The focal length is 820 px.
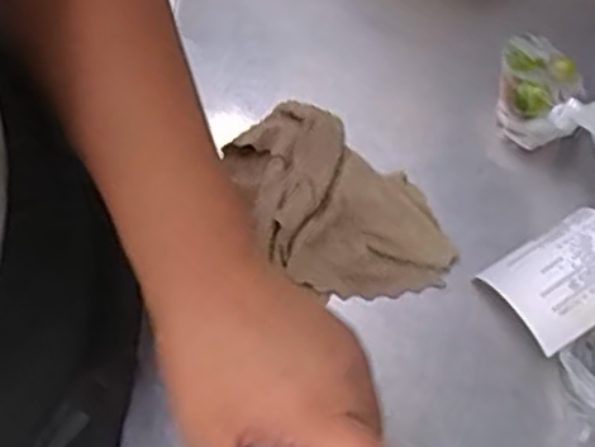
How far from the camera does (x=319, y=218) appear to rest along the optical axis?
47.8cm

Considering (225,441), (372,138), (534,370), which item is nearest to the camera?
(225,441)

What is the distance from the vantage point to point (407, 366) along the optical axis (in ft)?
1.538

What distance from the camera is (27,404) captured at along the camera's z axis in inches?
13.49

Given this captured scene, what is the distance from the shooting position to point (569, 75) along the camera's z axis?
47.8 centimetres

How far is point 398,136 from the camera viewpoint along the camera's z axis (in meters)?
0.522

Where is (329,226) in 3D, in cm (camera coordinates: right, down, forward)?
(1.9, 0.1, 48.3)

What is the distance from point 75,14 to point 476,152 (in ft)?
0.929

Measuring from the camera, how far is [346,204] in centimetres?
48.3

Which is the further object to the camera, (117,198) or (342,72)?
(342,72)

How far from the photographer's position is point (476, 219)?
1.636 feet

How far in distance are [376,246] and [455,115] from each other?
11.5 cm

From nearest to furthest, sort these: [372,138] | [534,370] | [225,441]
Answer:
[225,441], [534,370], [372,138]

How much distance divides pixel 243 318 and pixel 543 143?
0.267 metres

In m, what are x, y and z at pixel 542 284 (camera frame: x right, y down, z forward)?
(0.134, 0.033, 0.446)

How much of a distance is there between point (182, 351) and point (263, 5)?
0.307m

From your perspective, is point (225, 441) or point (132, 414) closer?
point (225, 441)

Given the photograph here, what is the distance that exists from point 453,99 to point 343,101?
0.074m

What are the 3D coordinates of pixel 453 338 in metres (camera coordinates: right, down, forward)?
(0.091, 0.066, 0.474)

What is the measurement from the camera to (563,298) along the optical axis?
43.9 centimetres

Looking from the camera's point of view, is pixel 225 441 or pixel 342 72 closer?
pixel 225 441

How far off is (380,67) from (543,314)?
0.205 metres

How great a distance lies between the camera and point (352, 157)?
0.497 metres
